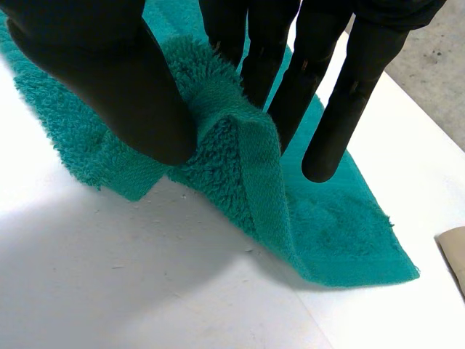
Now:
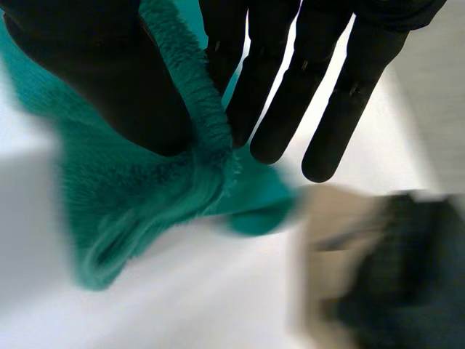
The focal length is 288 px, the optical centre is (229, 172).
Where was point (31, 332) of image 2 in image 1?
out of view
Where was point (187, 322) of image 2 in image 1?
out of view
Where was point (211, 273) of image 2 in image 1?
out of view
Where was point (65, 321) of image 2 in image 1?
out of view
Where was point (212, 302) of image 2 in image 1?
out of view
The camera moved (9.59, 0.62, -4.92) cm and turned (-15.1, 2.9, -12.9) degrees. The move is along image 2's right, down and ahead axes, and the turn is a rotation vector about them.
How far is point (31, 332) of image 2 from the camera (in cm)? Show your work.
Match in image 1: out of view, so can't triangulate
Estimated depth ≈ 17.0 cm
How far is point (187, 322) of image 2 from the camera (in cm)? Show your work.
Match in image 1: out of view, so can't triangulate
Estimated depth ≈ 22.0 cm
